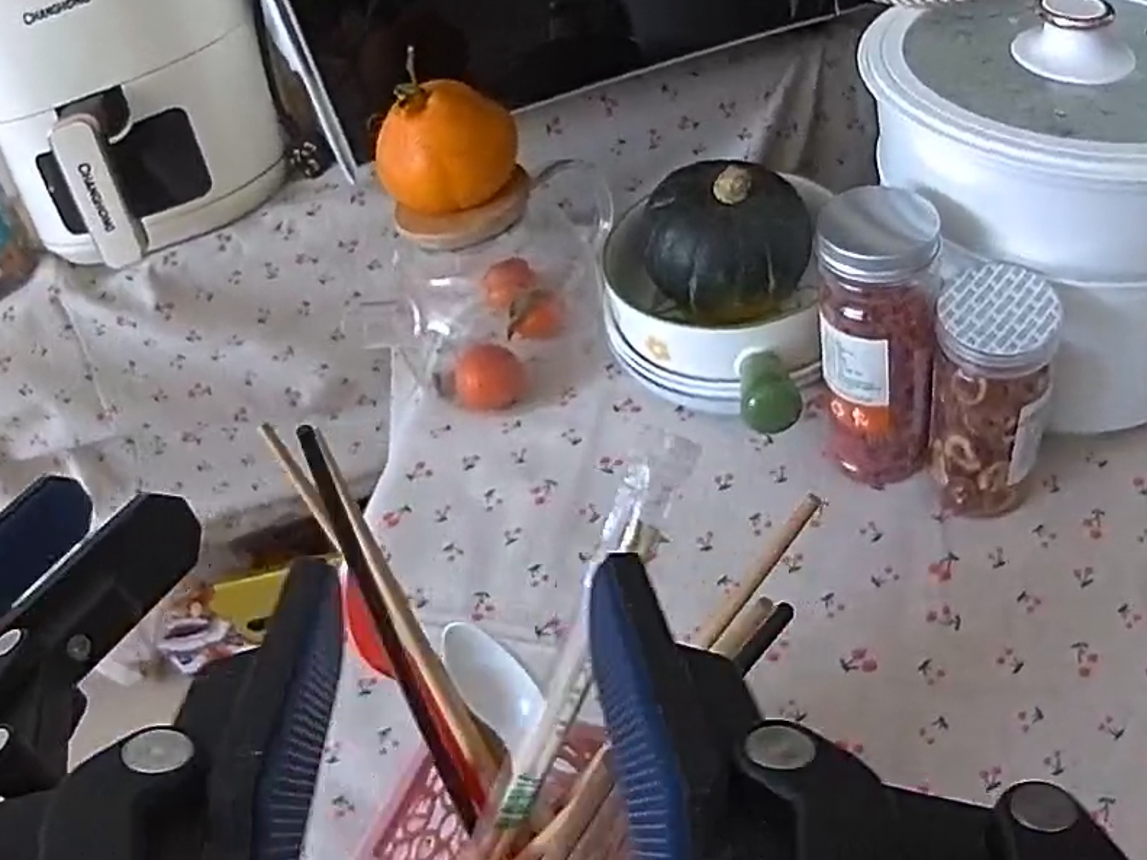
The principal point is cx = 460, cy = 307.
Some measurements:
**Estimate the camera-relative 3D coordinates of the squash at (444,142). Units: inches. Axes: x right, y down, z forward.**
(-0.6, -4.5, 18.4)

